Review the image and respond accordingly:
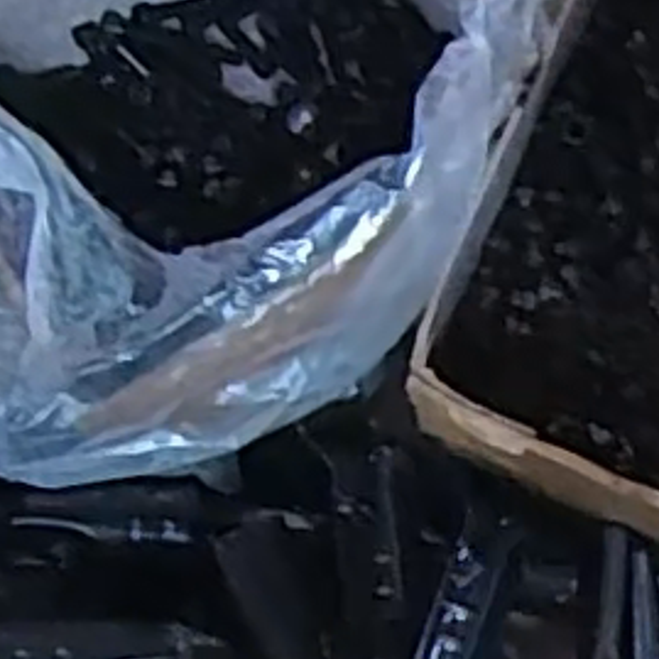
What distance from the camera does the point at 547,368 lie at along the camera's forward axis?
1.457 ft

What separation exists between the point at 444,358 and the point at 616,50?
0.408 feet

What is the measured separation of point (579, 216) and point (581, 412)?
0.065 meters

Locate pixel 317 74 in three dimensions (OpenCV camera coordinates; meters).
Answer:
(-0.004, -0.096, 0.529)

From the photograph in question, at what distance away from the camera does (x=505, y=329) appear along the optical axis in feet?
1.465

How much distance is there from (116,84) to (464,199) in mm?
168

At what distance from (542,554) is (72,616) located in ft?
0.484

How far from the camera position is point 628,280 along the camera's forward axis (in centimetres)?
44.2

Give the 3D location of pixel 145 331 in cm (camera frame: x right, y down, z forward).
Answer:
(-4.8, 0.1, 37.3)

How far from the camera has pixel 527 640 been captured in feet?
1.521

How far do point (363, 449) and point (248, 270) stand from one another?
0.333 feet

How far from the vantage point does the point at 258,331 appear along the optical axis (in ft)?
1.260

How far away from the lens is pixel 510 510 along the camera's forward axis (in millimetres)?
447

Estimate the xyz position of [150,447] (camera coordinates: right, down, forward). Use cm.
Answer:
(-5.0, 3.3, 40.0)

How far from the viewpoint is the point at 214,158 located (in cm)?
51.6

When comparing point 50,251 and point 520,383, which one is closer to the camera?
point 50,251

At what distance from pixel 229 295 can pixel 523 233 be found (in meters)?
0.120

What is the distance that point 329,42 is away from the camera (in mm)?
531

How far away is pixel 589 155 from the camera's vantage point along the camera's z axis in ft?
1.483

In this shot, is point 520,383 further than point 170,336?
Yes
